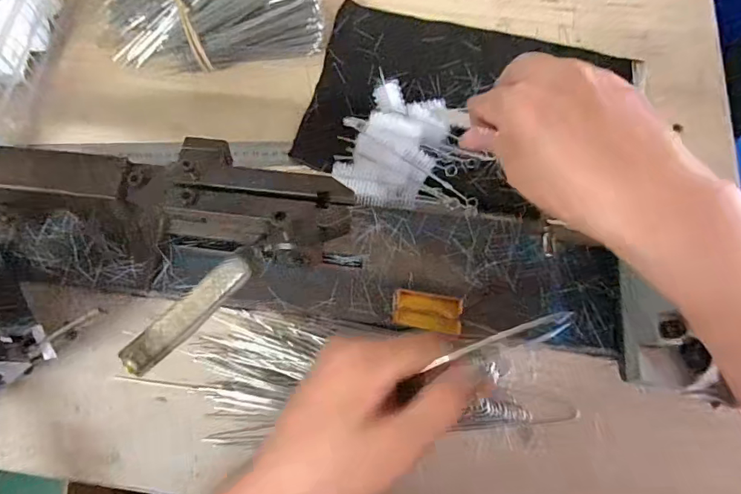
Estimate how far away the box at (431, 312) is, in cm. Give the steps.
Opposite edges: (392, 305), (461, 318)
True size ≈ 5.6 cm
Size in the image = √((461 − 392)² + (318 − 305)²) = 70 px
Focal length ≈ 460 px
Distance from the camera = focal length × true size / size in the image = 460 × 5.6 / 70 = 36.8 cm
